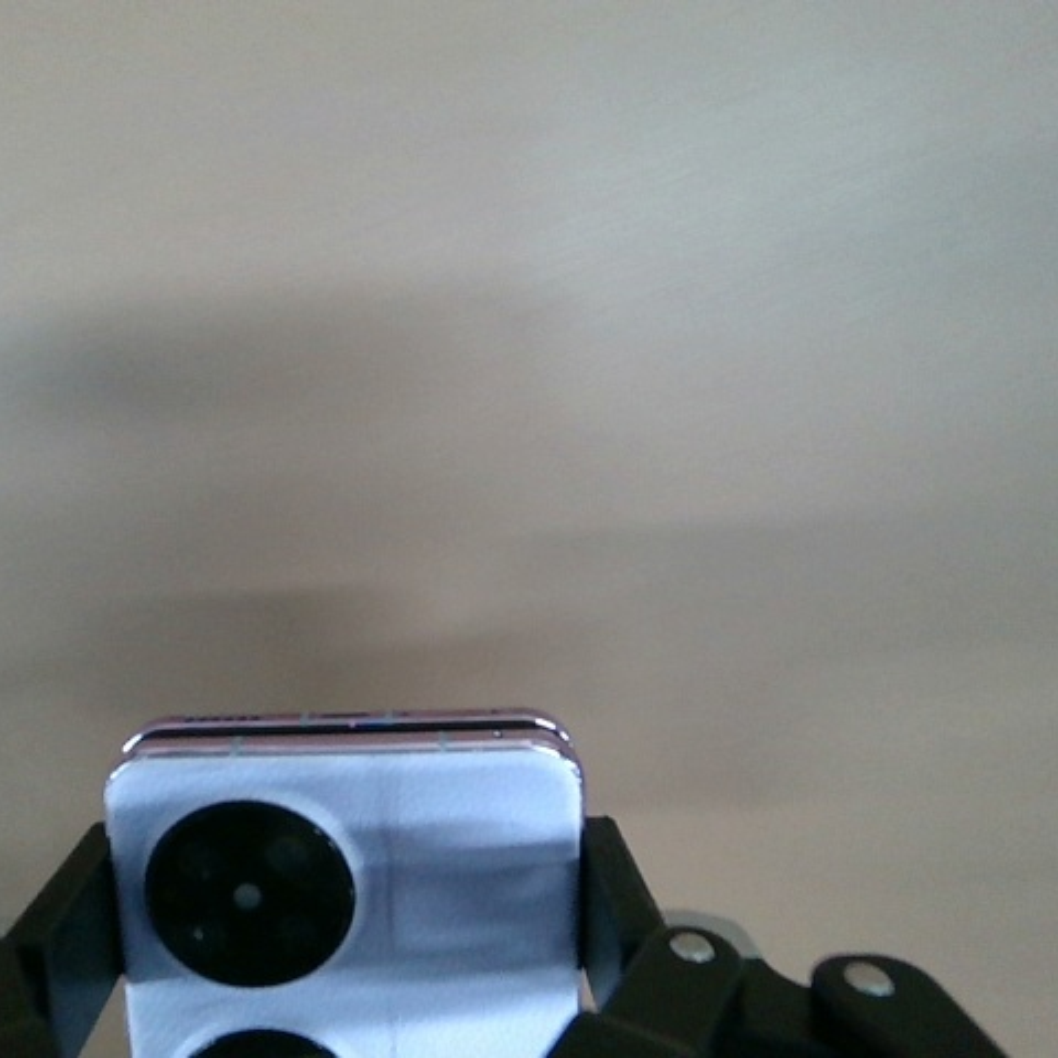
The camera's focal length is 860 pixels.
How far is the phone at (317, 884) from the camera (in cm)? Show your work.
Real span ~ 7.3 cm
Edge pixels: (117, 884), (578, 884)
Span in pixels = 578 - 117 = 461 px
Distance from the camera = focal length * real span / span in pixels = 860 * 7.3 / 461 = 13.6 cm
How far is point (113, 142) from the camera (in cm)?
21.0
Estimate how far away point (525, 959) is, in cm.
13.5
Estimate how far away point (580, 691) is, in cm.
24.7
